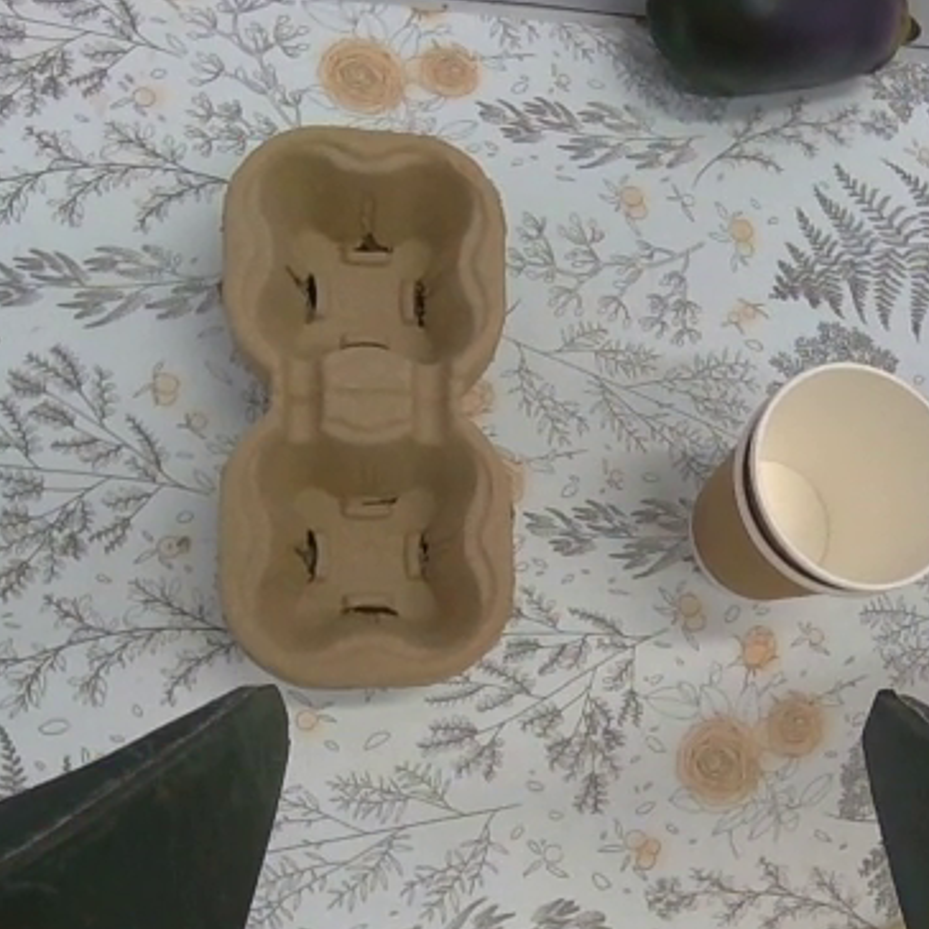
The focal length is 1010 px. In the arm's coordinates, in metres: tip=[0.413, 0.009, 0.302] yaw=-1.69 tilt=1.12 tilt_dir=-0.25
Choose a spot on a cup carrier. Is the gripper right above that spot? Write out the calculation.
Cup carrier: at (361, 407)
Spot straight below the gripper: (403, 783)
Error right in the picture ≈ -0.027 m
Error up in the picture ≈ 0.134 m
Picture right, in the arm's axes = (cos(yaw), sin(yaw)) = (cos(-1.69), sin(-1.69)) = (-0.119, -0.993)
Picture up, in the arm's axes = (-sin(yaw), cos(yaw)) = (0.993, -0.119)
Move = error right × picture right + error up × picture up = -0.027 × (-0.119, -0.993) + 0.134 × (0.993, -0.119) = (0.136, 0.011) m
New position = tip + move = (0.413, 0.009) + (0.136, 0.011) = (0.549, 0.020) m
Distance to move = √(0.136² + 0.011²) = 0.136 m
Lined up (within 0.02 m)? 0.136 ≥ 0.02, so no
